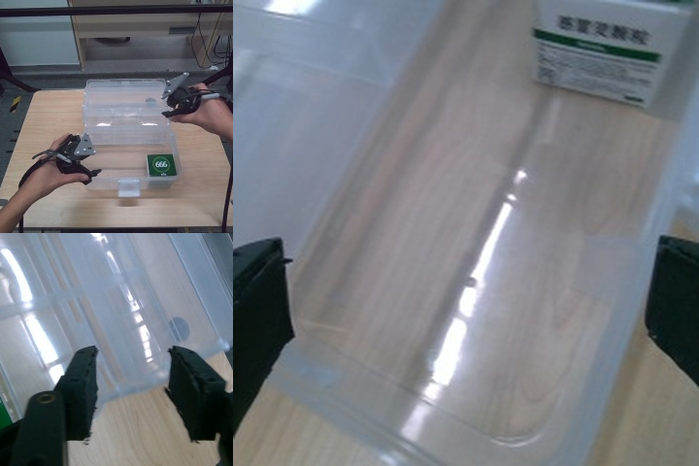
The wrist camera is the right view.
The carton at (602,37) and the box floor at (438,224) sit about 0.141 meters from each other.
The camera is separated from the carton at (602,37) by 0.238 meters.
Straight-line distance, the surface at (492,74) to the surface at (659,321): 0.245 meters.
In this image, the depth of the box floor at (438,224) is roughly 0.271 meters.
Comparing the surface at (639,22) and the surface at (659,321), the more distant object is the surface at (639,22).
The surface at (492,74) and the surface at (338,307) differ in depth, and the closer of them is the surface at (338,307).
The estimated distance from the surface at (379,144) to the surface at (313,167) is 0.052 meters.
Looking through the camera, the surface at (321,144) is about 0.306 meters away.
